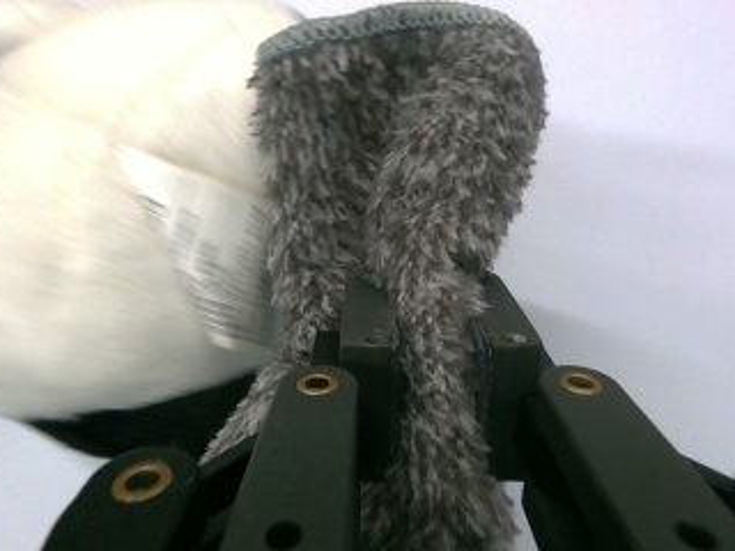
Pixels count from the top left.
Input: I'd like to know which is nearer the camera: the spot at (720, 47) or the grey cloth at (409, 173).
Output: the grey cloth at (409, 173)
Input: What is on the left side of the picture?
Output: A white furry plush with a tag
Input: Does the spot at (283, 471) appear deeper in the image than the spot at (439, 99)? Return a boolean.
Output: false
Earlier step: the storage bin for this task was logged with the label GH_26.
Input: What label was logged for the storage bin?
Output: The storage bin was logged with the label GH_26.
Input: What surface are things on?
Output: They are on a plain white surface.
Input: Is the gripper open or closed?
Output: The gripper is closed on a fuzzy grey cloth.
